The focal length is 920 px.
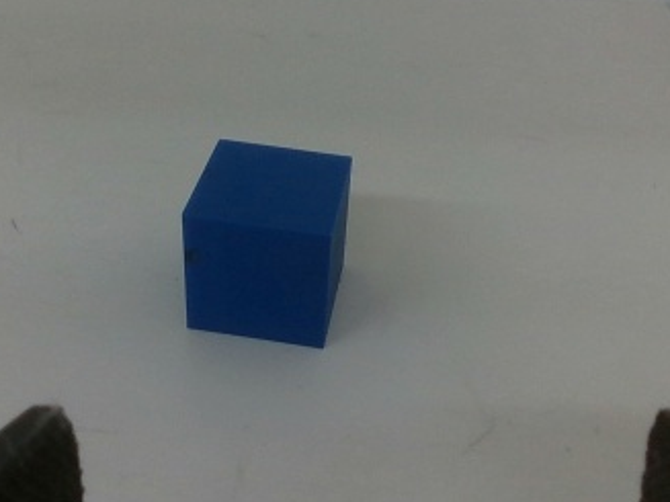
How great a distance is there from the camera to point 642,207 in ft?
1.355

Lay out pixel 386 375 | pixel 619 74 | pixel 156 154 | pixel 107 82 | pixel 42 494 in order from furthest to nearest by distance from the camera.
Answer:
pixel 619 74 → pixel 107 82 → pixel 156 154 → pixel 386 375 → pixel 42 494

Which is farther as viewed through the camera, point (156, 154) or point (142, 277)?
point (156, 154)

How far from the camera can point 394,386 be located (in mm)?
312

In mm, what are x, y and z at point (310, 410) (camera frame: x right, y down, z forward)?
(-8, 52, 301)

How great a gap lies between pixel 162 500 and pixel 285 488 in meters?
0.036

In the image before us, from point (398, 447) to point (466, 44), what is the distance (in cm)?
32.4

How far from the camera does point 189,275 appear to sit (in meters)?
0.313

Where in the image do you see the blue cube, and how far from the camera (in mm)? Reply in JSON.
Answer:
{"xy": [261, 240], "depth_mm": 299}

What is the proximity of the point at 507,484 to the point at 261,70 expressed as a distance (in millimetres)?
293

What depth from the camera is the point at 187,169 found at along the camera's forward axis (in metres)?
0.414

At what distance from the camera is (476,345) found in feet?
1.087

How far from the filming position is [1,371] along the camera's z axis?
11.99 inches

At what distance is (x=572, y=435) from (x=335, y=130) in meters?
0.208

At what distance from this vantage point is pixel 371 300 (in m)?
0.348

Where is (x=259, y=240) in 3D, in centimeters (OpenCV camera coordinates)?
(-2.5, -0.3, 29.9)

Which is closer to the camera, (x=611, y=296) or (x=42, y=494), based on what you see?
(x=42, y=494)

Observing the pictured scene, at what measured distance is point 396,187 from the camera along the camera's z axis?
0.415 metres
